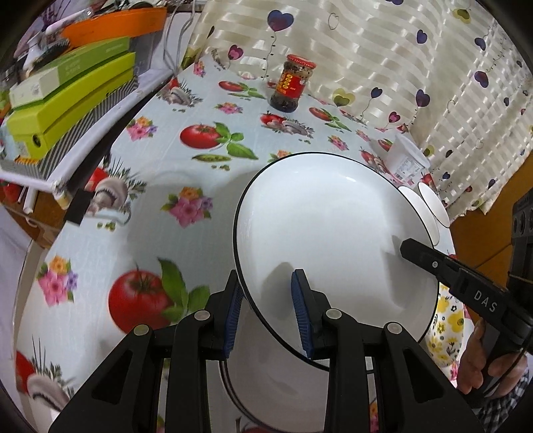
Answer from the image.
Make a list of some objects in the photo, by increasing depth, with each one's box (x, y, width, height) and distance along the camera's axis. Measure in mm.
1. white bowl: [234, 153, 204, 207], 169 mm
2. white bowl: [398, 186, 42, 60], 296 mm
3. glass jar with red lid: [270, 54, 46, 59], 329 mm
4. white bowl: [417, 182, 33, 46], 354 mm
5. white plastic tub: [384, 134, 46, 48], 380 mm

